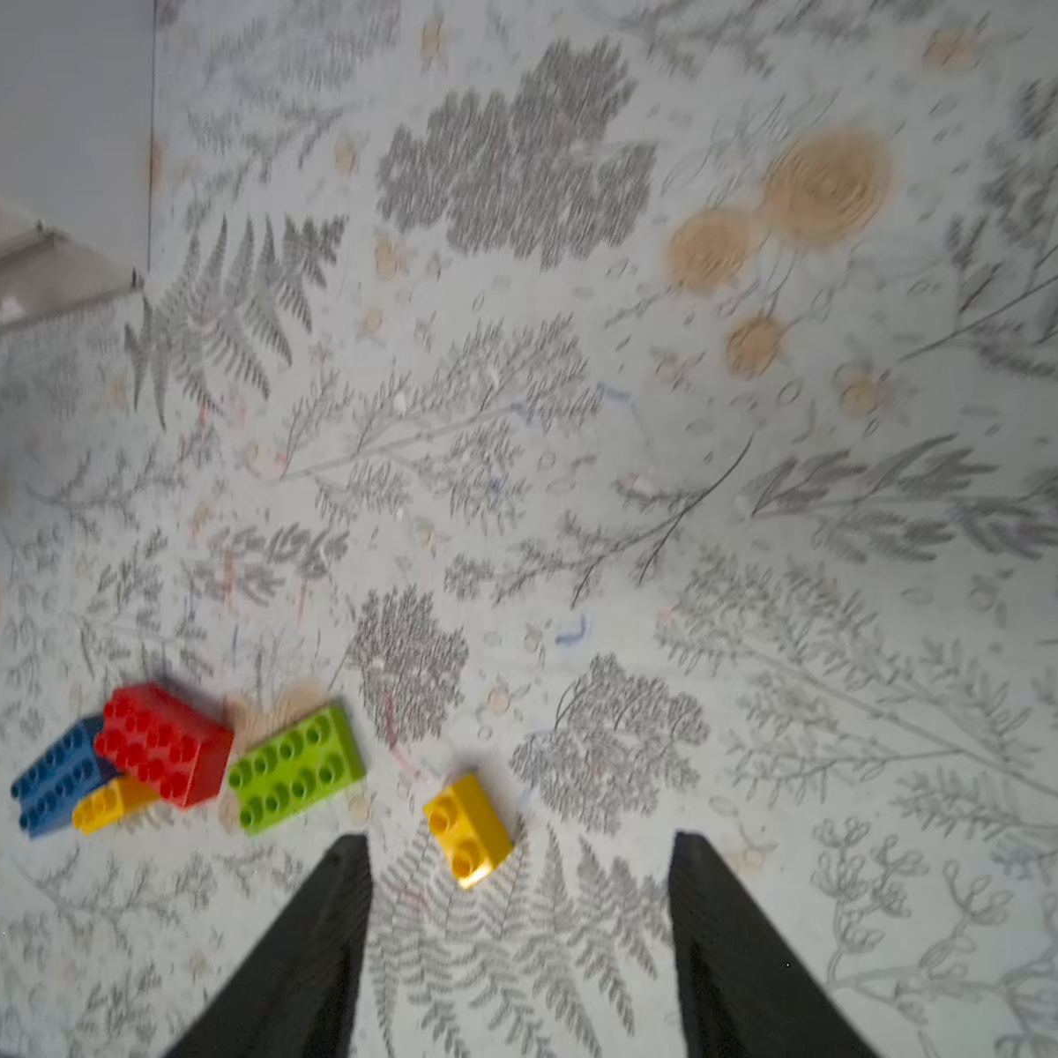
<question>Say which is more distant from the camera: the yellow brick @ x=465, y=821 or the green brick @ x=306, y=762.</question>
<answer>the green brick</answer>
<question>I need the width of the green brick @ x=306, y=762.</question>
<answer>3.2 cm</answer>
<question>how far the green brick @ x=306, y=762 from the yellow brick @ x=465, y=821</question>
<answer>8.3 cm</answer>
